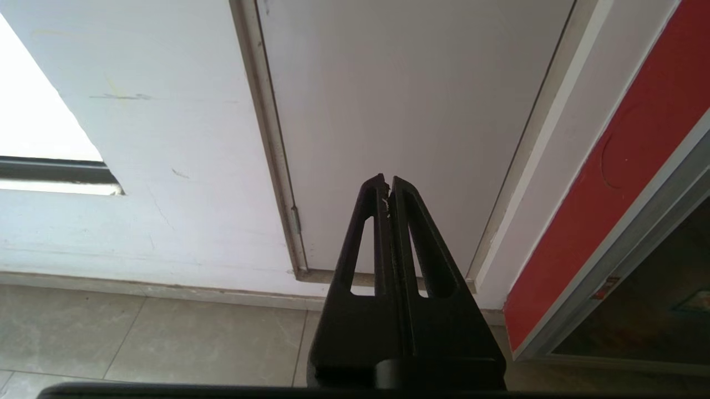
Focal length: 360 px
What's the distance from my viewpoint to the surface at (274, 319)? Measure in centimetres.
About 122.4 centimetres from the camera.
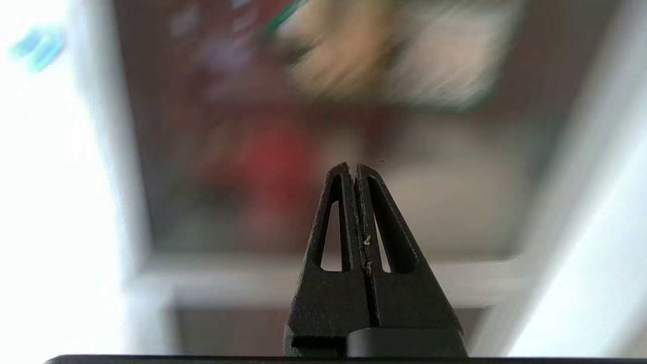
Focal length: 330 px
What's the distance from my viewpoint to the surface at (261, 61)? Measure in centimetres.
About 37.4 centimetres from the camera.
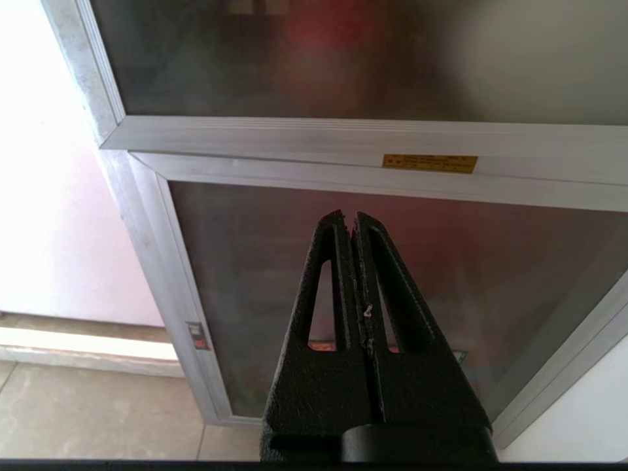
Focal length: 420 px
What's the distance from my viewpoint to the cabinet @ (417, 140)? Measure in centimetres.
About 39.4 centimetres from the camera.
